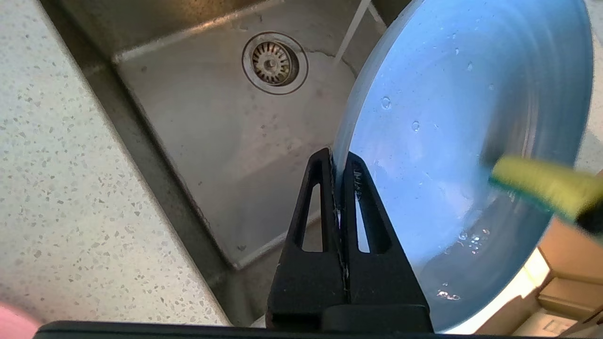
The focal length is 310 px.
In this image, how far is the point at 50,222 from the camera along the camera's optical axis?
22.9cm

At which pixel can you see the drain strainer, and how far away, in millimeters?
(275, 62), 540 millimeters

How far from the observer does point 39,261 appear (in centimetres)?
22.3

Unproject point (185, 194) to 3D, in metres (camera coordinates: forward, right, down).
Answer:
(0.448, -0.171, 0.030)

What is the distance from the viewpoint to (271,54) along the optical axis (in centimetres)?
54.0

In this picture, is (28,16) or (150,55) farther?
(150,55)

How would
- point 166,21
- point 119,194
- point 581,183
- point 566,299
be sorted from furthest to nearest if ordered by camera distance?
point 566,299
point 166,21
point 119,194
point 581,183

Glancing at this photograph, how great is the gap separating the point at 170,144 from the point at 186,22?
0.640ft

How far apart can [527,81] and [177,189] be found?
0.41 m

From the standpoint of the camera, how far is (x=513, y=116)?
0.21 meters

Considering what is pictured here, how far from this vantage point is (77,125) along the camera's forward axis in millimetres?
244

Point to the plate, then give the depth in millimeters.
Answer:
(452, 118), 186 millimeters

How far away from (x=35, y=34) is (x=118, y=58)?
0.692ft

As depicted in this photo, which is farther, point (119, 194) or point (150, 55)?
point (150, 55)

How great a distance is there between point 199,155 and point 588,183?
43.6cm

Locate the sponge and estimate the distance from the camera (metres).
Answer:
[541,185], 0.181 metres

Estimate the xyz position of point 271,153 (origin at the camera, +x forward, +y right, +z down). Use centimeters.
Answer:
(50.8, -5.1, -3.4)

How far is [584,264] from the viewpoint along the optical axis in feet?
3.97

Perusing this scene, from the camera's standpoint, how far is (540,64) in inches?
7.51

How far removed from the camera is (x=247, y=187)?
48.5cm
